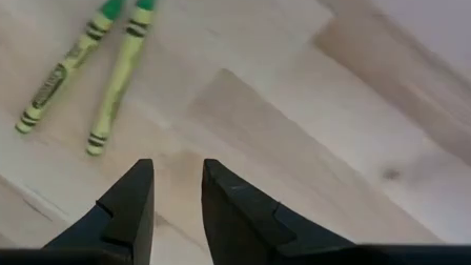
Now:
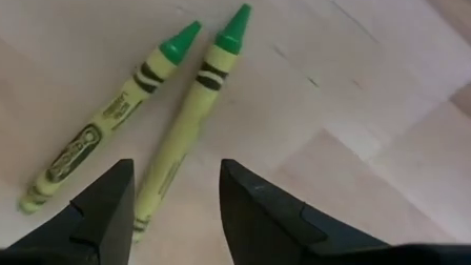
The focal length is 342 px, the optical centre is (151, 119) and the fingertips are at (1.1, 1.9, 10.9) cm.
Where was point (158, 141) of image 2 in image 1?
[106, 74]
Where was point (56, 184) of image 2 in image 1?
[39, 110]
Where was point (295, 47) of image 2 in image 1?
[194, 5]
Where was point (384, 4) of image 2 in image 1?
out of view
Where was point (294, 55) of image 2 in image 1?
[194, 10]
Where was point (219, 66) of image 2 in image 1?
[141, 20]
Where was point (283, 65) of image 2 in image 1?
[187, 18]
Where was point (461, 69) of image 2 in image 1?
[315, 19]
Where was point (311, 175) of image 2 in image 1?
[220, 104]
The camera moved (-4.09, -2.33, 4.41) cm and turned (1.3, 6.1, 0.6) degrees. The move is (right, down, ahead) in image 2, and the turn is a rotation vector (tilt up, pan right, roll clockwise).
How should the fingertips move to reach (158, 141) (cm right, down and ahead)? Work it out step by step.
Match in image 1: (106, 74)
Lens distortion: small
Without the rotation = (106, 74) rotated by (-1.3, -6.1, -0.6) degrees = (68, 82)
Shift in x = 68 - 158 = -90 px
Pixels from centre = 68 - 151 = -83 px
Depth = (focal length * move right - pixels from centre * move ahead) / shift = (342 * (-4.09) - (-83) * 4.41) / (-90) = (-1398.78 - (-366.03)) / (-90) = -1032.75 / (-90) = 11.5 cm
Right of the camera = (x - centre x) * depth / focal length = (158 - 151) * 11.5 / 342 = 0.2 cm
Down from the camera = (y - centre y) * depth / focal length = (141 - 119) * 11.5 / 342 = 0.7 cm
Offset = (right, down, depth) - fingertips = (0.2, 0.7, 11.5) - (1.1, 1.9, 10.9) = (-0.9, -1.2, 0.6) cm
Between the fingers? maybe
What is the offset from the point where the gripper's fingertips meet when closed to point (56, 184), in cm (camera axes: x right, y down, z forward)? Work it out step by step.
Match in image 1: (39, 110)
Lens distortion: small
Without the rotation = (39, 110) rotated by (-1.3, -6.1, -0.6) degrees = (-3, 119)
Shift in y = 119 - 184 = -65 px
Pixels from centre = 119 - 119 = 0 px
Depth = (focal length * move down - pixels from centre * move ahead) / shift = (342 * (-2.33) - 0 * 4.41) / (-65) = (-796.86 - 0) / (-65) = -796.86 / (-65) = 12.3 cm
Right of the camera = (x - centre x) * depth / focal length = (56 - 151) * 12.3 / 342 = -3.4 cm
Down from the camera = (y - centre y) * depth / focal length = (184 - 119) * 12.3 / 342 = 2.3 cm
Offset = (right, down, depth) - fingertips = (-3.4, 2.3, 12.3) - (1.1, 1.9, 10.9) = (-4.5, 0.4, 1.4) cm
Between the fingers? maybe
